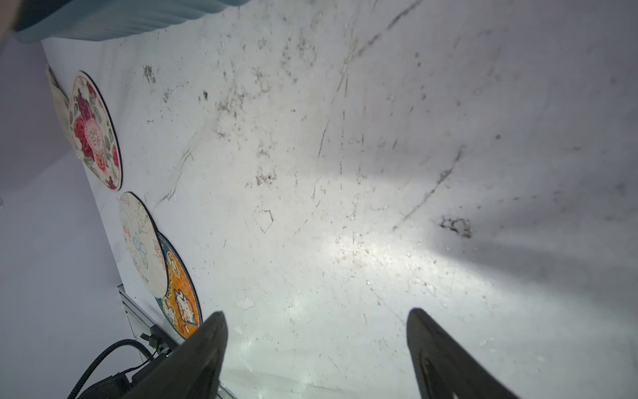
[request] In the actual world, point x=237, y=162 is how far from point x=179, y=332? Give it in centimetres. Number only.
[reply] 35.0
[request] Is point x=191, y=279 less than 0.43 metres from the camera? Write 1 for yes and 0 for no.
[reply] 1
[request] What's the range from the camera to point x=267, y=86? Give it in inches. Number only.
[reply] 6.0
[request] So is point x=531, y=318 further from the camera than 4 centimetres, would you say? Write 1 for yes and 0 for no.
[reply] 1
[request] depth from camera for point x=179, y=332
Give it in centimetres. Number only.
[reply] 38.0
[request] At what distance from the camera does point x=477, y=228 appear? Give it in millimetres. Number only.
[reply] 104
